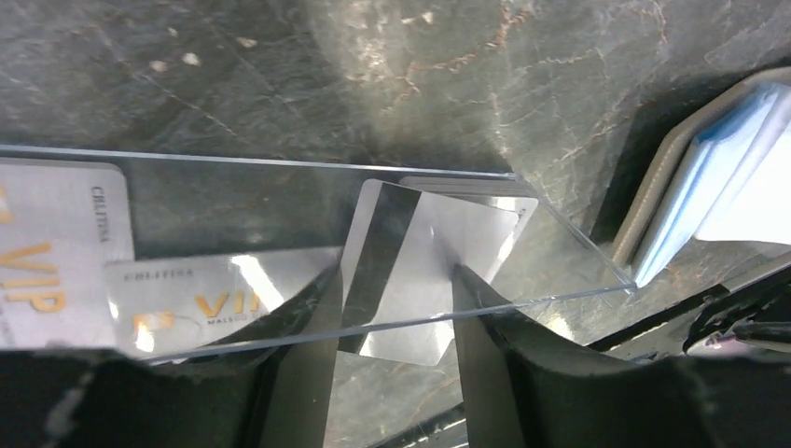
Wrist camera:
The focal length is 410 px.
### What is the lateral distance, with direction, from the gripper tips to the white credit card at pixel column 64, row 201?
Estimate: 0.086 metres to the left.

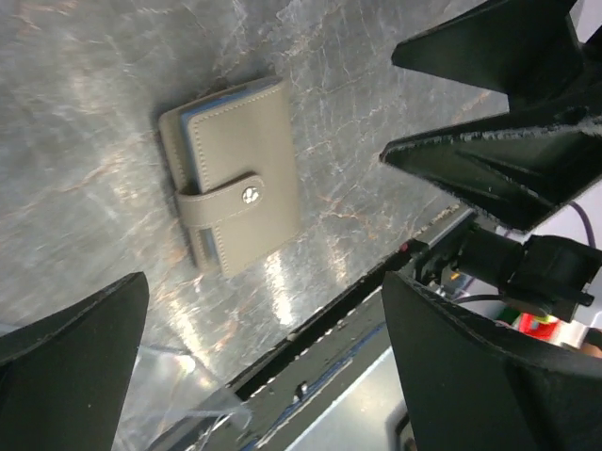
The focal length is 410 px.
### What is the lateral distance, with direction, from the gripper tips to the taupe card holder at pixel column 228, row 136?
Estimate: 0.019 metres to the left.

